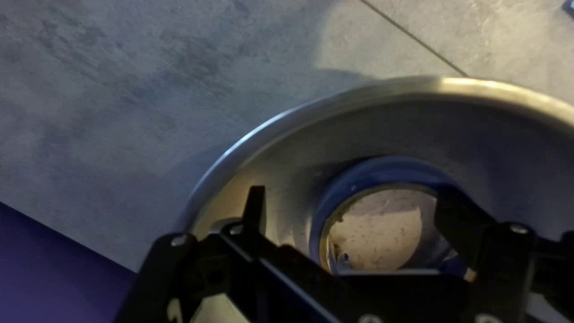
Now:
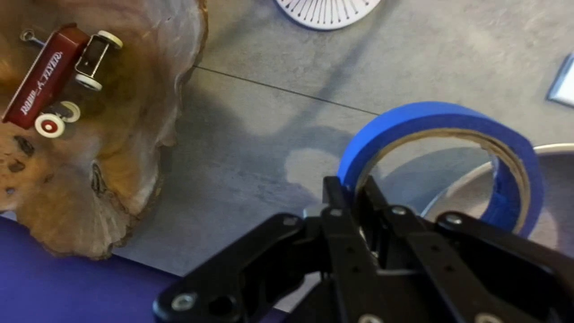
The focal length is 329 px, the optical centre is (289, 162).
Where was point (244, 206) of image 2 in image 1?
[14, 55]
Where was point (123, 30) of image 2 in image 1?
out of view
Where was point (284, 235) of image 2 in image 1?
on the gripper
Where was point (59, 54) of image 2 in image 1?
out of view
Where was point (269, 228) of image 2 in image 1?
on the gripper
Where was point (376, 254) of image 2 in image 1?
on the gripper
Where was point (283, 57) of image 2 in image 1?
out of view
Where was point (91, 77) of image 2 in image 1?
out of view
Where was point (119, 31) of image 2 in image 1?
out of view
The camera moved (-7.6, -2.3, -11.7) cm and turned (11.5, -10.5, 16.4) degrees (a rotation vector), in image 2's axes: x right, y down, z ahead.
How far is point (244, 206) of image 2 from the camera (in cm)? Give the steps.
In image 1: (14, 55)
Lens distortion: small
Without the rotation = (14, 55) rotated by (-11.5, 10.5, -16.4) degrees = (100, 194)
Shift in x = 100 - 244 = -144 px
Pixels from centre = 100 - 289 = -189 px
Depth = (focal length * move right - pixels from centre * move ahead) / shift = (329 * (-7.6) - (-189) * (-11.7)) / (-144) = (-2500.4 - 2211.3) / (-144) = -4711.7 / (-144) = 32.7 cm
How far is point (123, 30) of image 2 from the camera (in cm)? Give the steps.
In image 1: out of view, so can't triangulate
Depth ≈ 29.9 cm
